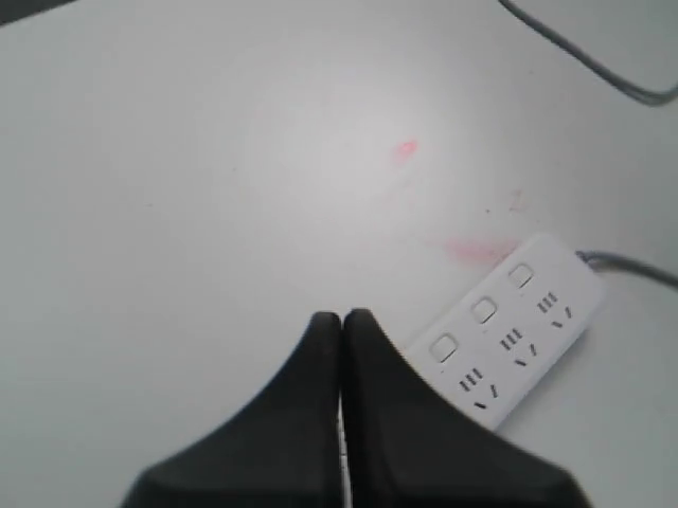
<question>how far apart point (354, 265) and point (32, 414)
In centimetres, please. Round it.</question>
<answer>Approximately 22 cm</answer>
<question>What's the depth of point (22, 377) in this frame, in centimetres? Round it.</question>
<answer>Approximately 32 cm</answer>
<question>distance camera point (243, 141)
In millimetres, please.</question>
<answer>Approximately 428 mm</answer>
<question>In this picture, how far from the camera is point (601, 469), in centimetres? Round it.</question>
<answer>Approximately 35 cm</answer>
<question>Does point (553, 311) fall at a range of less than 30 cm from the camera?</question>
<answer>No</answer>
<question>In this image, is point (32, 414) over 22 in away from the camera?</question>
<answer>No</answer>
